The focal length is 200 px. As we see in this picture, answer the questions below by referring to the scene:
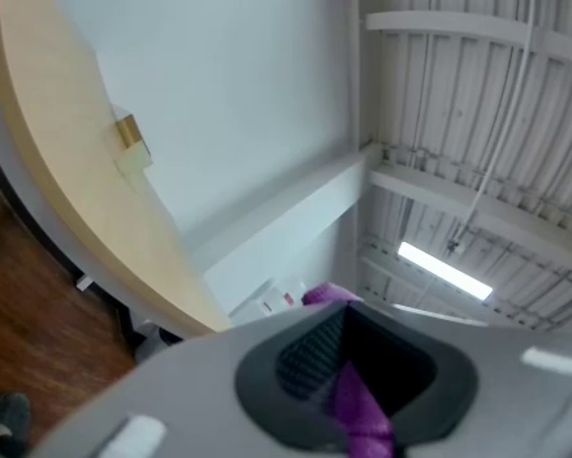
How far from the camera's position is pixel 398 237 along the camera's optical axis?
270.9cm

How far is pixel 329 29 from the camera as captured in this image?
1.091m

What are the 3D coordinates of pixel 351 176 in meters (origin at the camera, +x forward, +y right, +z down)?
(1.828, 0.642, -0.528)

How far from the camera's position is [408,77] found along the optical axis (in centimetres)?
127.1

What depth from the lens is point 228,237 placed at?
4.764ft

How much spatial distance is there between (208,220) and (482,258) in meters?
3.000

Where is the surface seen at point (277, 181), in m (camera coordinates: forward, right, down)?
(1.617, -0.078, -0.390)

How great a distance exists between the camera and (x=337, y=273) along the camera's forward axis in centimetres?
335.4

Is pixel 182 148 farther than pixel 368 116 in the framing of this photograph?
No

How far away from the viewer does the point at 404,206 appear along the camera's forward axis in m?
2.256

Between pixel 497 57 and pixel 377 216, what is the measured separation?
2.505m

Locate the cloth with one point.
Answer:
(360, 428)

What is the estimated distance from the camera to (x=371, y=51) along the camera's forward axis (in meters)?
1.254

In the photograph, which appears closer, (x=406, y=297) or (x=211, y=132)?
(x=211, y=132)

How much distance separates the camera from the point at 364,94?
1516 millimetres

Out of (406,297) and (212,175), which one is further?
(406,297)

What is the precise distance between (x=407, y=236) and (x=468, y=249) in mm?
903

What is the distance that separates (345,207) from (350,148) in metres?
0.666
